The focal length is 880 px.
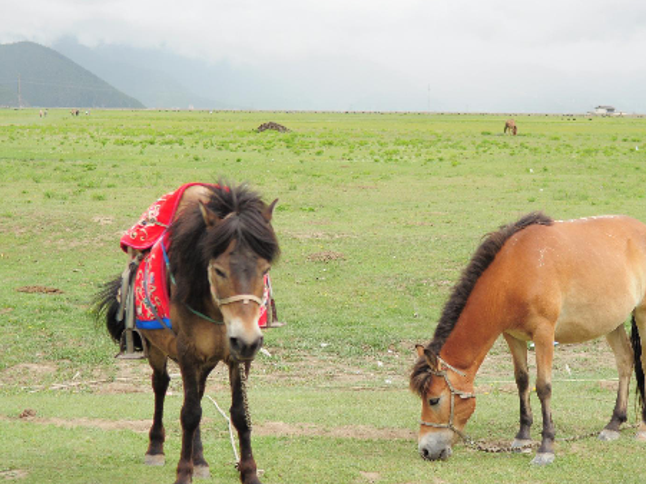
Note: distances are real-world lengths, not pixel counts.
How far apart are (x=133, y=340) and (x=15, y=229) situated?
45.2 feet

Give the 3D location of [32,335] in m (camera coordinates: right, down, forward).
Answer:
(-4.41, 1.42, 14.40)

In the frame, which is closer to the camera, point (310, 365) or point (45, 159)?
point (310, 365)

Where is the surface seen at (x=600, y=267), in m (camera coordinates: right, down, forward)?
(2.93, 0.28, 9.11)

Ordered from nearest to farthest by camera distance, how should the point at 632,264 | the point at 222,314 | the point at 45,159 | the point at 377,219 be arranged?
the point at 222,314, the point at 632,264, the point at 377,219, the point at 45,159

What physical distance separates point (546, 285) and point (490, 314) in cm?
64

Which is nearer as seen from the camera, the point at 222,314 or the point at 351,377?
the point at 222,314

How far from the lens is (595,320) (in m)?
9.06

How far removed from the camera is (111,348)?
1400 centimetres

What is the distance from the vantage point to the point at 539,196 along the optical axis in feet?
85.4

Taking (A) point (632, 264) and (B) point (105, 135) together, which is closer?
(A) point (632, 264)

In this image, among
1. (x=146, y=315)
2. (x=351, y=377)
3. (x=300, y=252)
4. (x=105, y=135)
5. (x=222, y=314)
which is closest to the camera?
(x=222, y=314)

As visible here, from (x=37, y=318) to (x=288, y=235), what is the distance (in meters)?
6.69

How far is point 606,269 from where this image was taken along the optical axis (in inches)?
360

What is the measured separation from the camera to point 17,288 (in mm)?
16771

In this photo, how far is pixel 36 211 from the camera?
22.7 m

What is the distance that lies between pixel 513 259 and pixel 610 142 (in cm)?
4568

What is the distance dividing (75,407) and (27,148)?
31575mm

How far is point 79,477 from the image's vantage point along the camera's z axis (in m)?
7.83

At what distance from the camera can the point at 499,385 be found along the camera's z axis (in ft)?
39.9

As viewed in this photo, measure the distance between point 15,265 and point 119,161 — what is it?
15.1 meters

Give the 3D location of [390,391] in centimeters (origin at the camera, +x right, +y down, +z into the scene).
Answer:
(92, 203, 1212)

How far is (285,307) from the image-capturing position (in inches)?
623
